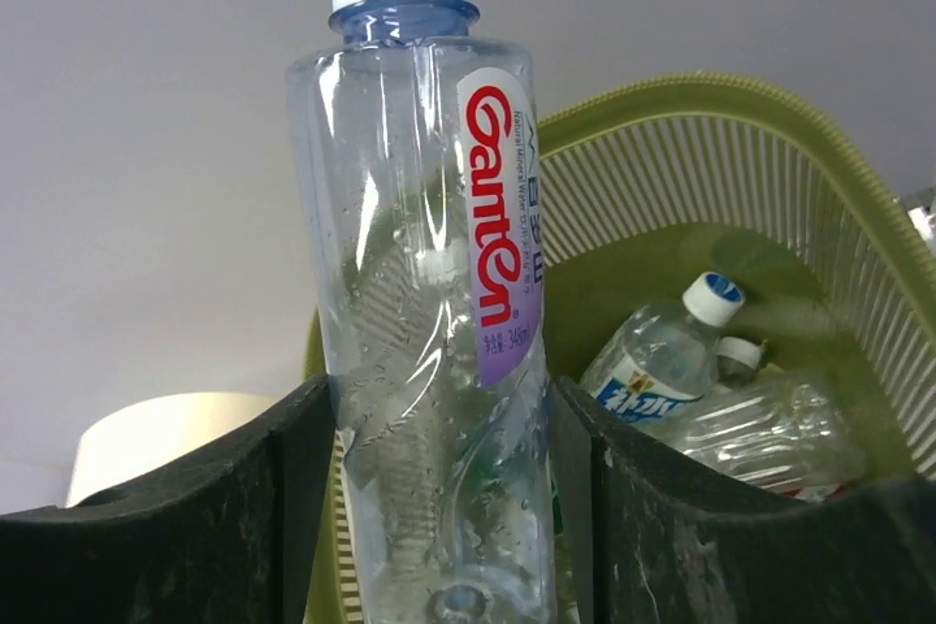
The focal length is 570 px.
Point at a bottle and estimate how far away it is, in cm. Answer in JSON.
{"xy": [410, 98], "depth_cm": 11.7}
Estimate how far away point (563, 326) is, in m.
0.395
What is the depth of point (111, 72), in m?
0.285
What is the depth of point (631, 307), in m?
0.379
